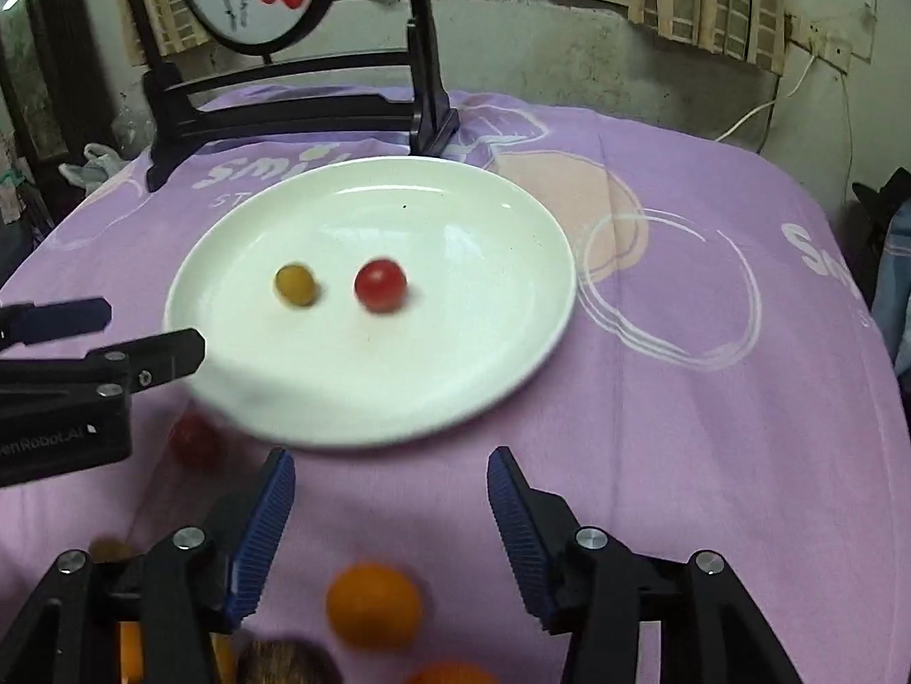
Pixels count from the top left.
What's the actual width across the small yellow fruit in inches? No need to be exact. 1 in
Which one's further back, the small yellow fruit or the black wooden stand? the black wooden stand
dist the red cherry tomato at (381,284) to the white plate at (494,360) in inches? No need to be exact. 3 in
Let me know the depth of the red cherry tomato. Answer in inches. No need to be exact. 9 in
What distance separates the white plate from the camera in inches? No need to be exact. 9 in
